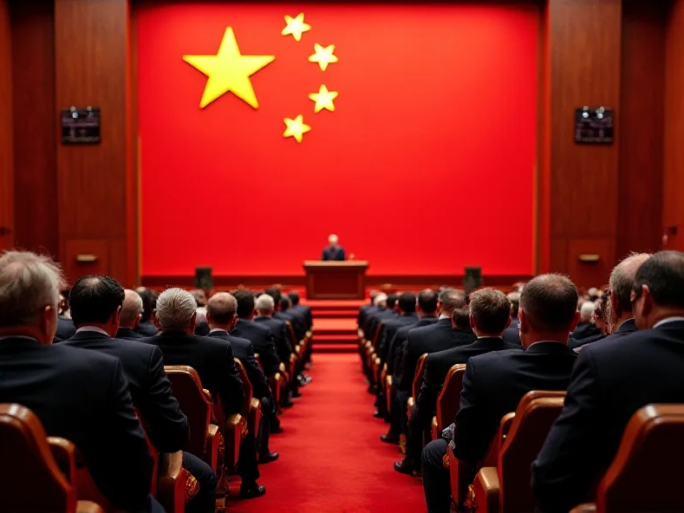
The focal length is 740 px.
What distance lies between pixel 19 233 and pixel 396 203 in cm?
680

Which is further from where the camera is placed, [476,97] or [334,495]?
[476,97]

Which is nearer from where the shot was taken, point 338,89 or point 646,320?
point 646,320

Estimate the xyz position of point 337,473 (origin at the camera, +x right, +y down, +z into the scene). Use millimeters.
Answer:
(-24, 1223, 4184)

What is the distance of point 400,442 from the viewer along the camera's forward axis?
4.65 metres

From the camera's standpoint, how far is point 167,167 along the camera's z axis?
44.9ft

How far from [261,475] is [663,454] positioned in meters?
3.17

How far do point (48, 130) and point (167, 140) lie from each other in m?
2.05

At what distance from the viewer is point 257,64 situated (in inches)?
535

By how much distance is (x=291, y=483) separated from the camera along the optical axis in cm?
399

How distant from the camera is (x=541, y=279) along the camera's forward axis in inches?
84.8

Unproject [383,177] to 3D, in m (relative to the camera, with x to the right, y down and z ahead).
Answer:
(0.77, -1.47, 13.79)

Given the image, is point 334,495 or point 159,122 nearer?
point 334,495

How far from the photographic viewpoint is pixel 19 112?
43.1 feet

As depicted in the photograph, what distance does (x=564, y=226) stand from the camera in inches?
518

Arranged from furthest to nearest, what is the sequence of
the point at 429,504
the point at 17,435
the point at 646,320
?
the point at 429,504 → the point at 646,320 → the point at 17,435

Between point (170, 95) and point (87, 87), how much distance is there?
147 cm

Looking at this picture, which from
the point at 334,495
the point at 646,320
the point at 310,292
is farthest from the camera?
the point at 310,292

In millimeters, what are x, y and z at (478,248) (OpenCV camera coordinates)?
(2539, -152, 13764)

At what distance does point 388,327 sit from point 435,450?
275 cm

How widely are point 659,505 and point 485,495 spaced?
0.69 meters

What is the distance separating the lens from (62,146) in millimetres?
12901

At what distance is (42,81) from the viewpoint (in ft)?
43.1
